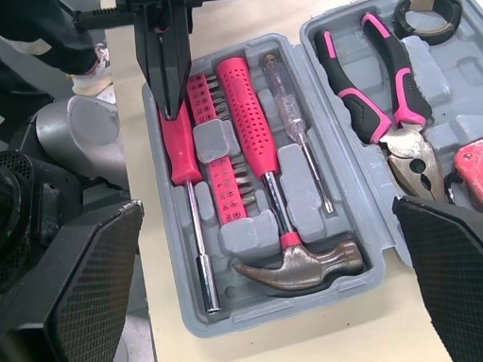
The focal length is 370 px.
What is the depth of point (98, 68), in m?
1.26
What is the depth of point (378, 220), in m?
0.22
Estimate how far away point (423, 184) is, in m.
0.22
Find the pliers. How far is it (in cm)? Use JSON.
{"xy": [415, 166], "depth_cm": 22.4}
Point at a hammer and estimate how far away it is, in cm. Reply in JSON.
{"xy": [303, 270], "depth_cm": 21.5}
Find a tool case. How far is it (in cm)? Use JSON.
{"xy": [474, 77], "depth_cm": 24.7}
